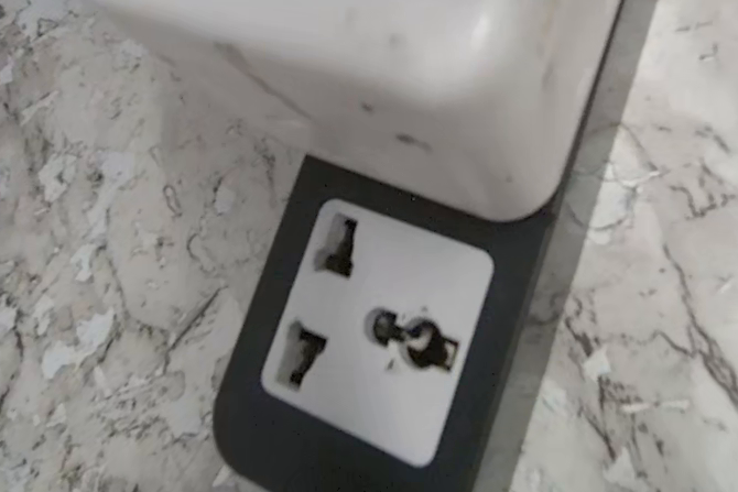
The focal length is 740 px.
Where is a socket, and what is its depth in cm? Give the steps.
Pixel: (384, 301)
Edge pixels: (286, 300), (454, 359)
Size in the image = √((454 - 286)² + (359 - 300)²) = 178 px
Physical size ≈ 3.2 cm
Distance = focal length × physical size / size in the image = 740 × 3.2 / 178 = 13.3 cm
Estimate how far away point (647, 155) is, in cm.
15.0
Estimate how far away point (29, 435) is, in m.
0.181
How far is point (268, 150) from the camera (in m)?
0.180
